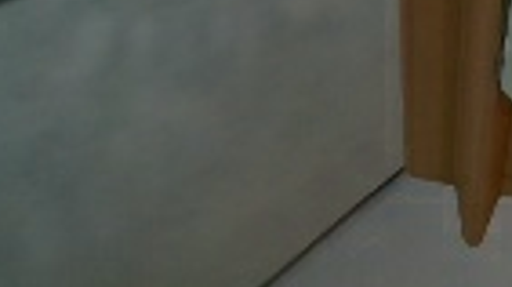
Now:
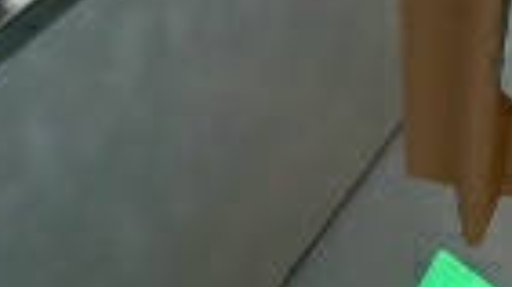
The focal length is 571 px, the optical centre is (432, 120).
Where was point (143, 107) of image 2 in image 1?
[89, 109]
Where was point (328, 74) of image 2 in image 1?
[291, 132]
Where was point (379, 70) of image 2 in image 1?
[344, 143]
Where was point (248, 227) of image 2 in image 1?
[177, 265]
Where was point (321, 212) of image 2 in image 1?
[259, 271]
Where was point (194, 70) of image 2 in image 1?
[150, 88]
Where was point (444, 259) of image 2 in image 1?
out of view
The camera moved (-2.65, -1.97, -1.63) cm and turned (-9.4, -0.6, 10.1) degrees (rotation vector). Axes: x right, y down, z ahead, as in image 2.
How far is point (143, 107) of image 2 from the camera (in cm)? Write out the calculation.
Same point in image 1: (89, 109)
Lens distortion: small
Without the rotation = (89, 109) rotated by (9.4, 0.6, -10.1) degrees = (90, 76)
Parallax in x = 90 - 143 = -53 px
Pixels from centre = 90 - 432 = -342 px
Depth = (focal length · move right - pixels from centre · move ahead) / parallax = (571 · (-2.65) - (-342) · (-1.63)) / (-53) = (-1513.15 - 557.46) / (-53) = -2070.61 / (-53) = 39.1 cm
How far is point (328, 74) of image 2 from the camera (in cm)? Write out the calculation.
Same point in image 1: (291, 132)
Lens distortion: small, but non-square pixels can throw off triangulation
Depth ≈ 47.8 cm
